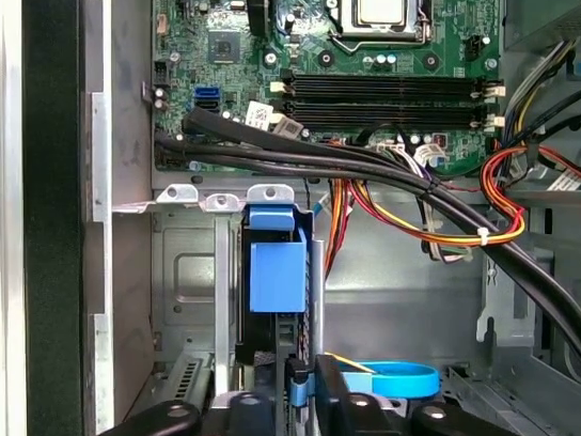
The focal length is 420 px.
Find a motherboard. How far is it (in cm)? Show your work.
Pixel: (315, 42)
Edge pixels: (154, 58), (498, 58)
Apparent size = 498 − 154 = 344 px
Actual size ≈ 24.4 cm
Distance from the camera = focal length × actual size / apparent size = 420 × 24.4 / 344 = 29.8 cm
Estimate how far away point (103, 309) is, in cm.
14.6
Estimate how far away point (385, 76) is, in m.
0.29
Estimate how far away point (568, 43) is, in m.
0.29
